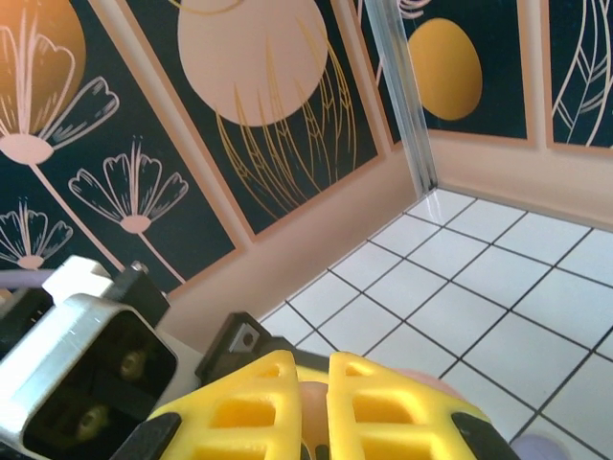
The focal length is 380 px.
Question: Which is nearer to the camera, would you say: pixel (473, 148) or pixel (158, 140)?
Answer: Pixel (158, 140)

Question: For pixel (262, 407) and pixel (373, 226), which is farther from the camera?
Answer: Pixel (373, 226)

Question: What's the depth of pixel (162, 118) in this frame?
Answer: Approx. 56.8 centimetres

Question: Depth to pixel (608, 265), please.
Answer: Approx. 49.8 centimetres

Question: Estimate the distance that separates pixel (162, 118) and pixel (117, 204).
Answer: Approx. 14.8 centimetres

